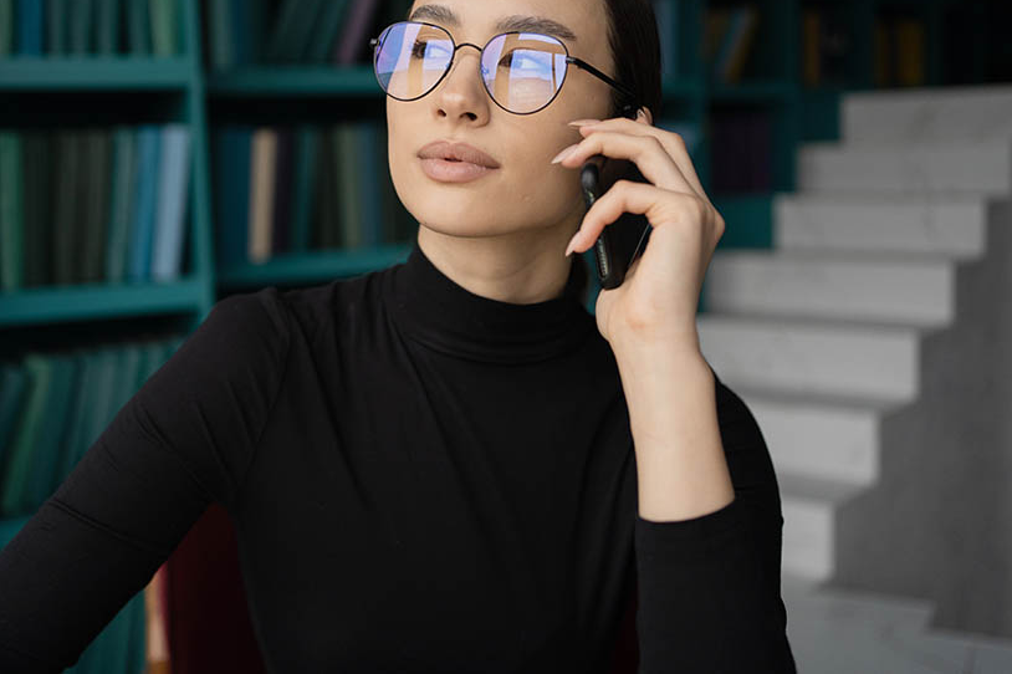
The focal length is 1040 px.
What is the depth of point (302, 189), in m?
2.520
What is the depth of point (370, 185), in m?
2.609
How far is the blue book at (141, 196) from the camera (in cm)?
227.3
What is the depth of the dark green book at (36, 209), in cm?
217.8
